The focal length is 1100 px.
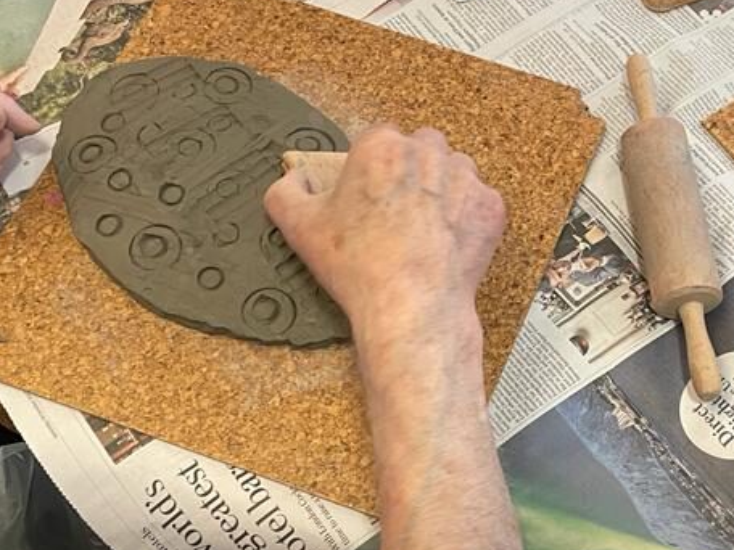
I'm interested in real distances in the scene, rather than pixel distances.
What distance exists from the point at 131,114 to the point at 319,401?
291mm

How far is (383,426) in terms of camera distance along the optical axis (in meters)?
0.73

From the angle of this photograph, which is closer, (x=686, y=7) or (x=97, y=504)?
(x=97, y=504)

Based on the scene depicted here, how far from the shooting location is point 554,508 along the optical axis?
0.76 m

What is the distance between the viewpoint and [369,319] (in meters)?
0.76

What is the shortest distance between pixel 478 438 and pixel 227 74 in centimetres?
40

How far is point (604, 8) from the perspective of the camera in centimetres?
98

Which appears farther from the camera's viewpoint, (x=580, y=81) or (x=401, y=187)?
(x=580, y=81)

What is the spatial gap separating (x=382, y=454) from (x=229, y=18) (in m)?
0.44

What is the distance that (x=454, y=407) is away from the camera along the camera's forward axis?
0.72 m

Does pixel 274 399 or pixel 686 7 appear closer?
pixel 274 399

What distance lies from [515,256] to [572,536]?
0.23m

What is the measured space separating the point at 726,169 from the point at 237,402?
0.43 meters

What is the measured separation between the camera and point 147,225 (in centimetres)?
87

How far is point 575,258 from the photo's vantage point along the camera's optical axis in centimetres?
86

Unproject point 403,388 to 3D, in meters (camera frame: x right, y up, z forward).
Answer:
(0.02, -0.08, 0.73)

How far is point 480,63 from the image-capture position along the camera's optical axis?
0.95 m

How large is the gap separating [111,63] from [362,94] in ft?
0.71

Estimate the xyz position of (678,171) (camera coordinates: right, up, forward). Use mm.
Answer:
(242, 81, 839)

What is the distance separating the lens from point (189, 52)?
0.97 meters

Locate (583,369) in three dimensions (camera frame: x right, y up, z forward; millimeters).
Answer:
(162, -70, 807)
